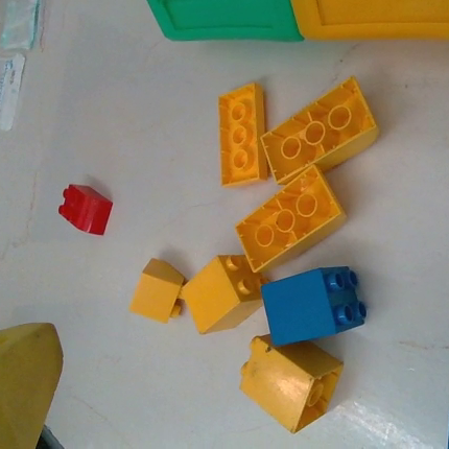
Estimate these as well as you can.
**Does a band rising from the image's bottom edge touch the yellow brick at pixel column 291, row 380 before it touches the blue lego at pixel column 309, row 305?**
Yes

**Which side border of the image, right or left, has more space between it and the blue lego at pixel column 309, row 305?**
Left

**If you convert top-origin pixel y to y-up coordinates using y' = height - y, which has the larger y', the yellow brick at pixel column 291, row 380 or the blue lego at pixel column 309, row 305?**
The blue lego

